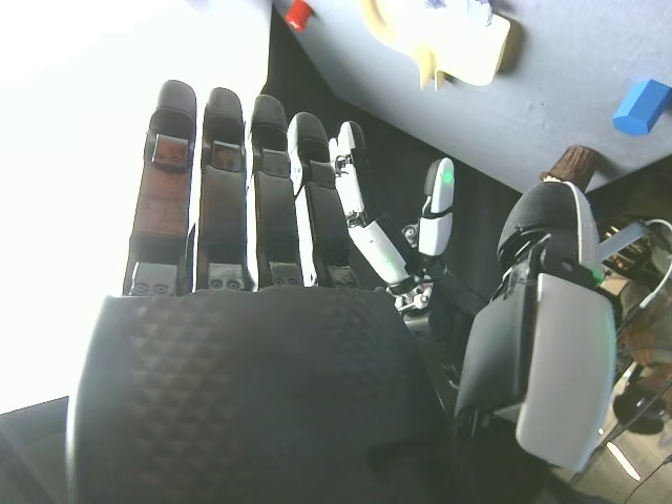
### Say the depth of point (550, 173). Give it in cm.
Looks like 44cm.

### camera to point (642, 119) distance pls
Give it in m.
Depth: 0.26m.

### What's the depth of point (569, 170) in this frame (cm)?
Roughly 42cm.

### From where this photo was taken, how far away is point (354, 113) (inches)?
Approximately 32in.

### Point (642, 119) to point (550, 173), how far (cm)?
Somewhere around 18cm.

